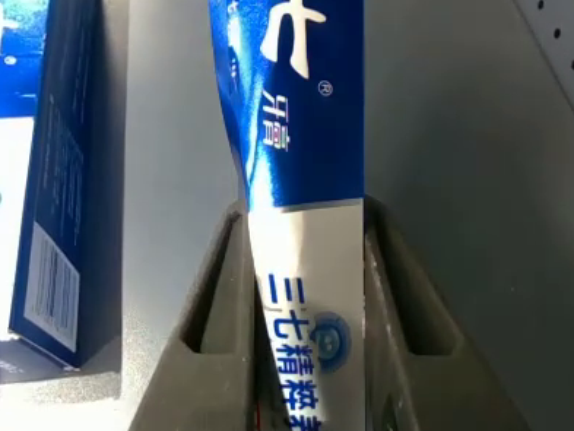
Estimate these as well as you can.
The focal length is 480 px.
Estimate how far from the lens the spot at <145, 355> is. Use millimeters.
In this image, the depth of the spot at <145, 355> is roughly 179mm.

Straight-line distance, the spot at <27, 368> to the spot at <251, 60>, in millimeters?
The estimated distance from the spot at <251, 60> to the spot at <27, 368> is 125mm.

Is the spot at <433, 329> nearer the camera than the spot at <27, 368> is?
yes

